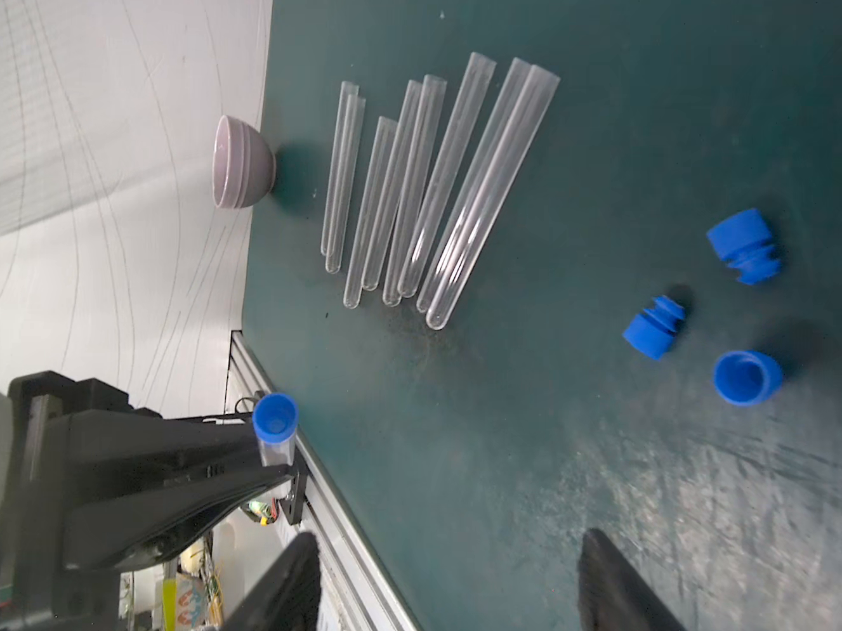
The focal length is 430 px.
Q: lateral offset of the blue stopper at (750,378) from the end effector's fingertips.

Right 10.1cm

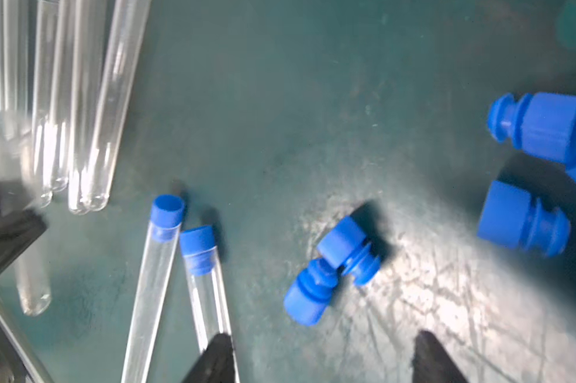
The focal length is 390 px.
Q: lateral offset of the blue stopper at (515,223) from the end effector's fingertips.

Right 5.2cm

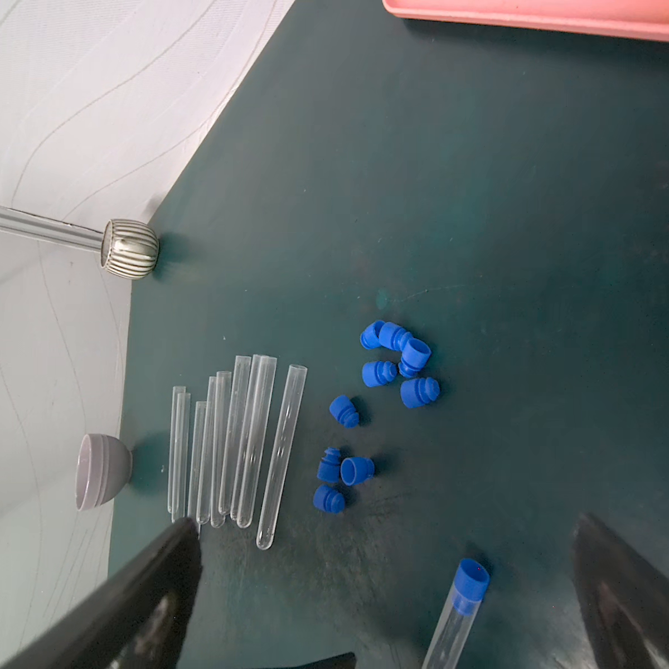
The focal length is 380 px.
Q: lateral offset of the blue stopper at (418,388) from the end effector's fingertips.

Right 2.2cm

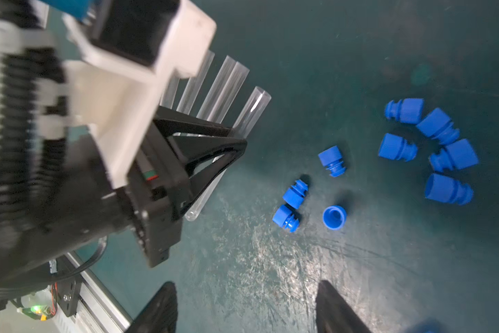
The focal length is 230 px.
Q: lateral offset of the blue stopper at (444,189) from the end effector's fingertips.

Right 12.5cm

